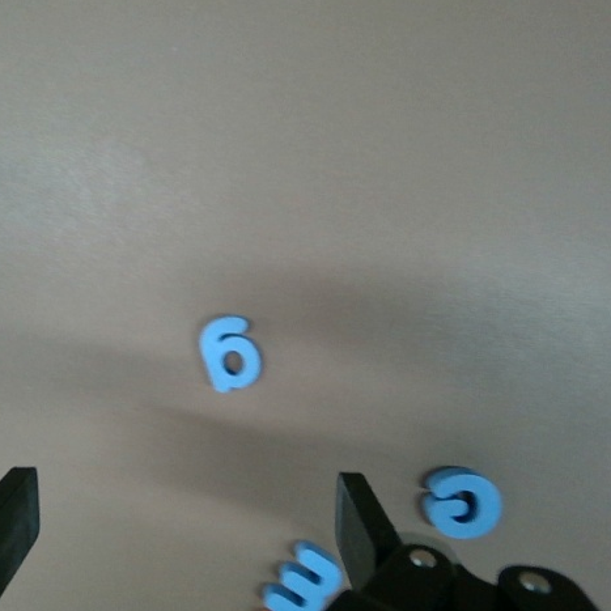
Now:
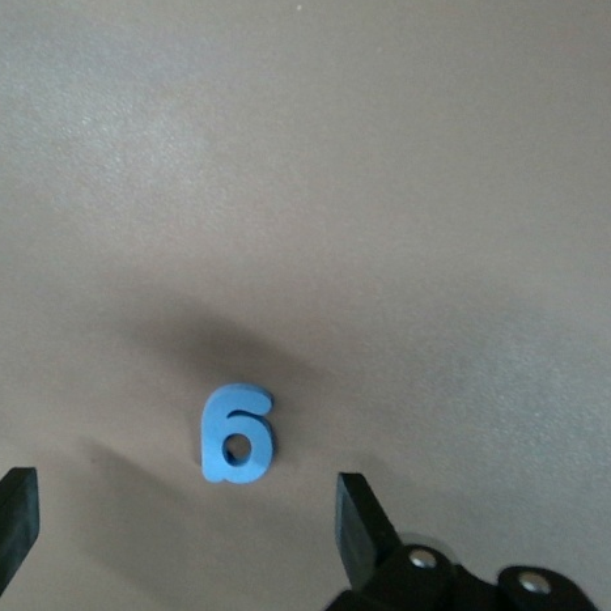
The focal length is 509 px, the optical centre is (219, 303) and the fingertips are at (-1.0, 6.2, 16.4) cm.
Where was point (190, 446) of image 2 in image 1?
[194, 368]
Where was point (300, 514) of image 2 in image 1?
[294, 406]
